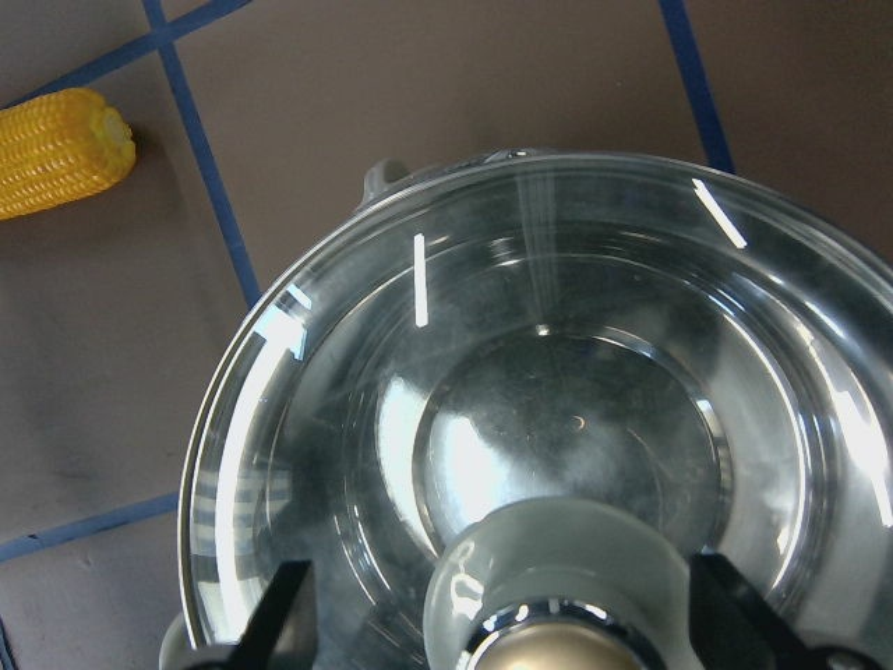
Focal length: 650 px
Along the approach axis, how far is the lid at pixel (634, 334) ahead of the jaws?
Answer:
10.5 centimeters in the pointing direction.
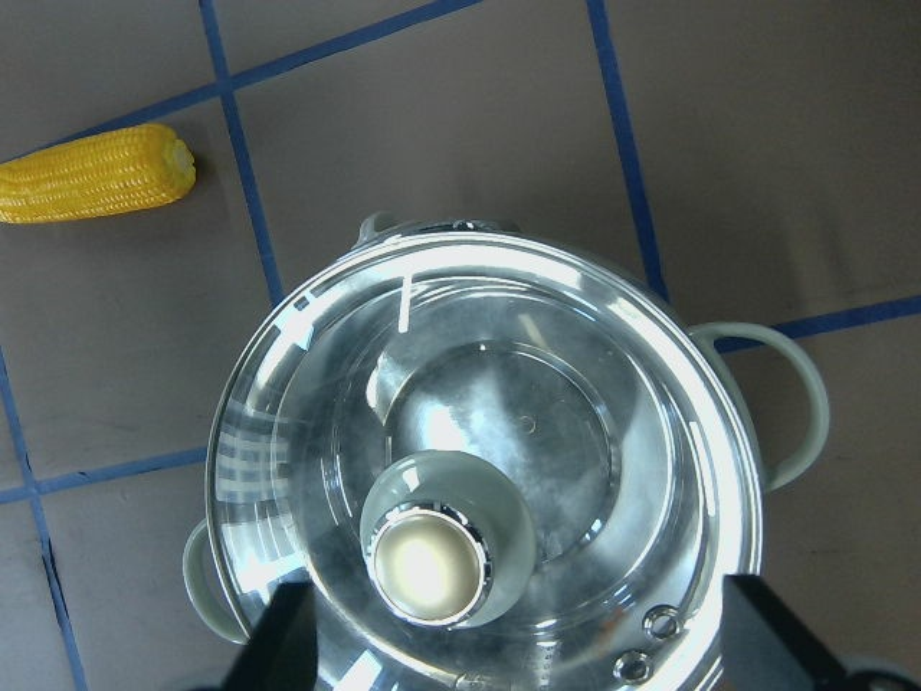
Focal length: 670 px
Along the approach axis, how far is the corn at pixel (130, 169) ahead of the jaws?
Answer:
27.2 centimeters in the pointing direction.
